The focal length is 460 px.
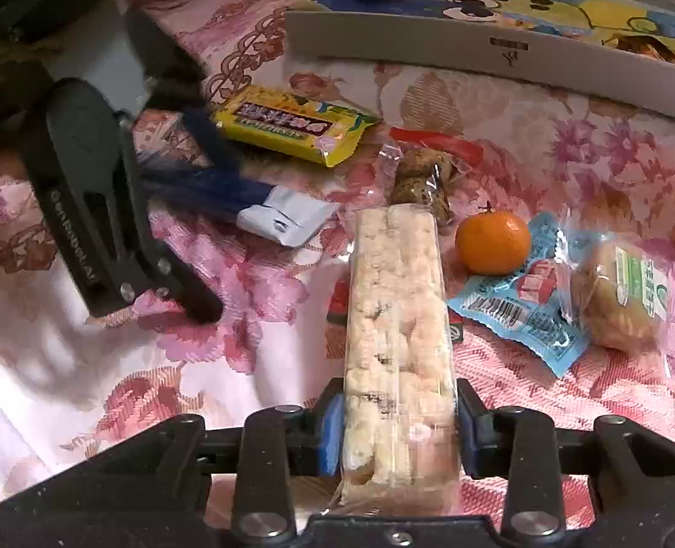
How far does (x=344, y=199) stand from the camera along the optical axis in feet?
0.86

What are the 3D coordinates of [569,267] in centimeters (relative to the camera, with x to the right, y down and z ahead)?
(11.4, -0.4, 20.9)

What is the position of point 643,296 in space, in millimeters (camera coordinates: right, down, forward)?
(133, 10, 171)

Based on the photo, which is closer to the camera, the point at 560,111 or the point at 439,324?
the point at 439,324

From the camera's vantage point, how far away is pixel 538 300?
0.20 metres

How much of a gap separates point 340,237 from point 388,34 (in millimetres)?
150

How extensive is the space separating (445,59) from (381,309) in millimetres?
202

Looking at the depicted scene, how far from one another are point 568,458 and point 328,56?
1.029 feet

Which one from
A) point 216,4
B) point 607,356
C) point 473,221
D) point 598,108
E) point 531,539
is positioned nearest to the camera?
point 531,539

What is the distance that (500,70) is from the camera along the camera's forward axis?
0.855 feet

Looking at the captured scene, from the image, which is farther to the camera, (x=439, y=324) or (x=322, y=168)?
(x=322, y=168)

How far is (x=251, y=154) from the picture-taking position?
298mm

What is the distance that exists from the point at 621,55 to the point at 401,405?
0.23m

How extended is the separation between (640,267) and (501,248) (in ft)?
0.22

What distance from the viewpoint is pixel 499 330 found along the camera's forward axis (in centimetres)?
19.4

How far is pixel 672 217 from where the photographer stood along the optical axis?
0.22 metres

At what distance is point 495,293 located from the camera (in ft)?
0.68

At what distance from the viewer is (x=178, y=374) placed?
7.40 inches

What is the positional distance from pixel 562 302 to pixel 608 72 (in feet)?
0.49

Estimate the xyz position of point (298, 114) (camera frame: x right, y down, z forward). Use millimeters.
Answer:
(-27, -104, 291)

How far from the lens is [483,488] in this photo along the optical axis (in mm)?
129

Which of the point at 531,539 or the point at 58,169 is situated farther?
the point at 58,169

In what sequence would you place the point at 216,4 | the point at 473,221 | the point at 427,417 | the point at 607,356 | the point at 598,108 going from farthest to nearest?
the point at 216,4
the point at 598,108
the point at 473,221
the point at 607,356
the point at 427,417
